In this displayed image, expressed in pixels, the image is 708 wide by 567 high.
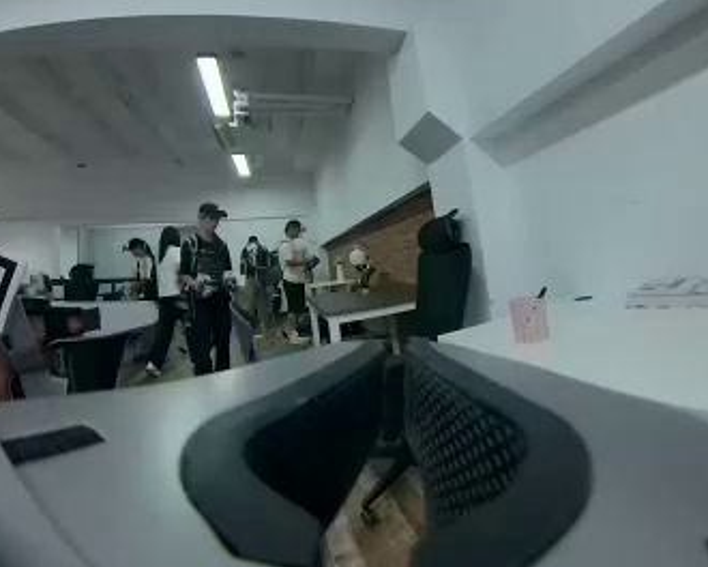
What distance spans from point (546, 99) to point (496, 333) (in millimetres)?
833

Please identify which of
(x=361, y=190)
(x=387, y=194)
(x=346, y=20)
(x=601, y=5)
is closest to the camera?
(x=601, y=5)

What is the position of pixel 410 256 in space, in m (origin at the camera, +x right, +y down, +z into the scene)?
(0.454, -0.206, 2.598)

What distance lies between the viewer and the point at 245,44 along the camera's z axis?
53.32 inches

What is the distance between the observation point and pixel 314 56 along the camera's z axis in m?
2.754

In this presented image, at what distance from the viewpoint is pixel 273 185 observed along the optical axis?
548.5cm

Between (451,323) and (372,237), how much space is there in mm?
2368

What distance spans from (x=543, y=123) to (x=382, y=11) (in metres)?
1.032

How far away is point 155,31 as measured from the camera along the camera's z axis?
3.820ft

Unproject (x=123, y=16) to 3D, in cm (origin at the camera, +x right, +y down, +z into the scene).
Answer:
(-115.7, -112.9, 104.2)

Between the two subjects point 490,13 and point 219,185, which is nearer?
point 490,13

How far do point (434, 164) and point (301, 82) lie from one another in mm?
2669

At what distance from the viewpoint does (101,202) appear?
5.076 m

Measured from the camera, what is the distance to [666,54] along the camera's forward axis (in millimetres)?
482

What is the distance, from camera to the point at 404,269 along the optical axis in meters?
2.782

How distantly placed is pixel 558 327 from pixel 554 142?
714 mm

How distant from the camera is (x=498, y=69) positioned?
0.975 m

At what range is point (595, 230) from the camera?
36.40 inches

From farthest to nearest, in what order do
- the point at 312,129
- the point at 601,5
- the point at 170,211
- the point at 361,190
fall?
the point at 170,211 > the point at 312,129 > the point at 361,190 > the point at 601,5

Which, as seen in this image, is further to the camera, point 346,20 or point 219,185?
point 219,185

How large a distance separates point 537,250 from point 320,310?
1253mm

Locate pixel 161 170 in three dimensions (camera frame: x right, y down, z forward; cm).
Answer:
(-348.5, -179.6, 524.1)

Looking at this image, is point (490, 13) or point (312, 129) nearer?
point (490, 13)
